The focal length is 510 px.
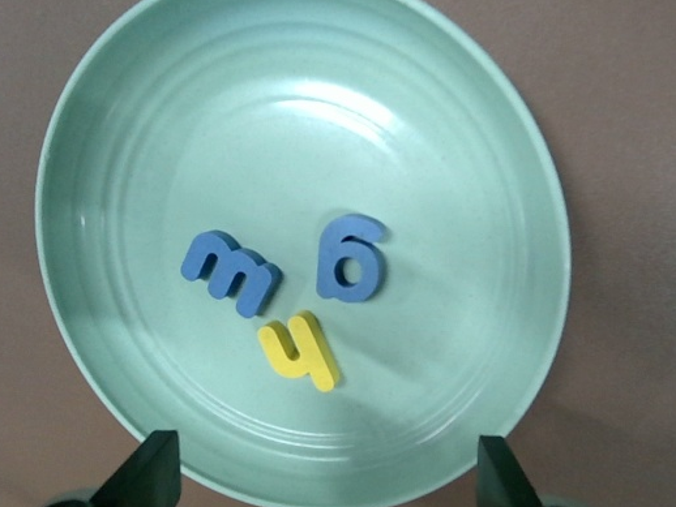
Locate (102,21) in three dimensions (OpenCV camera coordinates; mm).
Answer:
(-94, -93, 209)

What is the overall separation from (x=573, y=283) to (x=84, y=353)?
0.20 m

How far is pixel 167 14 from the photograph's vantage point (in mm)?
176

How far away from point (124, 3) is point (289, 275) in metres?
0.12

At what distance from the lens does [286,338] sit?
20.7 centimetres

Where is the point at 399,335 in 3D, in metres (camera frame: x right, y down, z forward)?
(0.024, 0.032, 0.196)

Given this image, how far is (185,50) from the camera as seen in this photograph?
7.39 inches

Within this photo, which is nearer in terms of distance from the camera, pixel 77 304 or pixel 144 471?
pixel 144 471

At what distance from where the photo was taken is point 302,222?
19.8 centimetres

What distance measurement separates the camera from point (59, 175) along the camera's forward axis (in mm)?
201

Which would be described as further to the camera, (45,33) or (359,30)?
(45,33)

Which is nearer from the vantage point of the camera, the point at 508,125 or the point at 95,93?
the point at 508,125

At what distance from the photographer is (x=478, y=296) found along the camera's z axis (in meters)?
0.18

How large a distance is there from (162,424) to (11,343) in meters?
0.10

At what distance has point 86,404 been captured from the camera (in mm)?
256

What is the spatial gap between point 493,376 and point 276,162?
0.11m

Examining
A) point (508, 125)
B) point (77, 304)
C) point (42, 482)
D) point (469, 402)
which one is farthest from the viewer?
point (42, 482)

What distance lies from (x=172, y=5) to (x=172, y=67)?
24 mm

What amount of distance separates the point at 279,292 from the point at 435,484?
0.308ft

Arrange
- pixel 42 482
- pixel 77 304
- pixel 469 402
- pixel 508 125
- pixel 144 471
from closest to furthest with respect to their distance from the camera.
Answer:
pixel 144 471
pixel 508 125
pixel 469 402
pixel 77 304
pixel 42 482

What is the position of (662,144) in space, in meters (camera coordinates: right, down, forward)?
(0.107, -0.036, 0.162)

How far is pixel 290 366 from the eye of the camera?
0.20 m

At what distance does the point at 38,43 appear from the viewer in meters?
0.22
